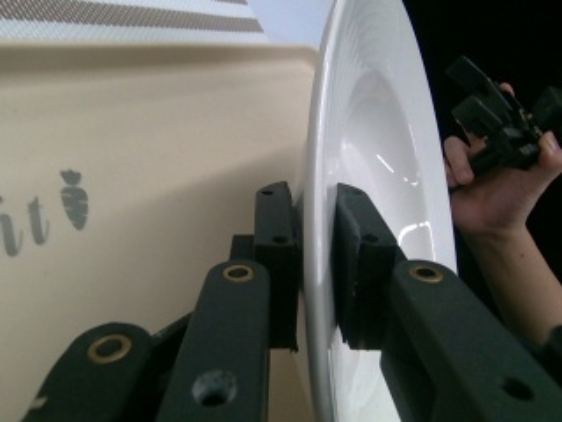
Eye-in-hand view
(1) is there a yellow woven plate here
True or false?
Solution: false
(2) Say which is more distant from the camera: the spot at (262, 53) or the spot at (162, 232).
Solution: the spot at (262, 53)
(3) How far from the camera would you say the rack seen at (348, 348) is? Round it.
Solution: not in the image
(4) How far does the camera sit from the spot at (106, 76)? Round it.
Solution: 15 centimetres
